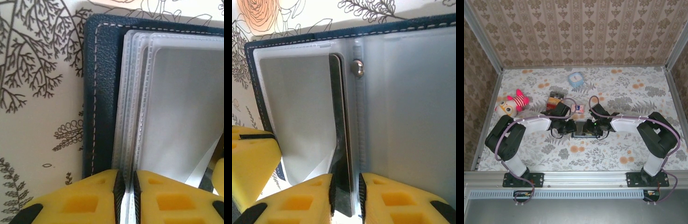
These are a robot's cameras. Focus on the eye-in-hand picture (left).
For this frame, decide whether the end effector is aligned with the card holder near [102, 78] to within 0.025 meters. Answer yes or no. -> no
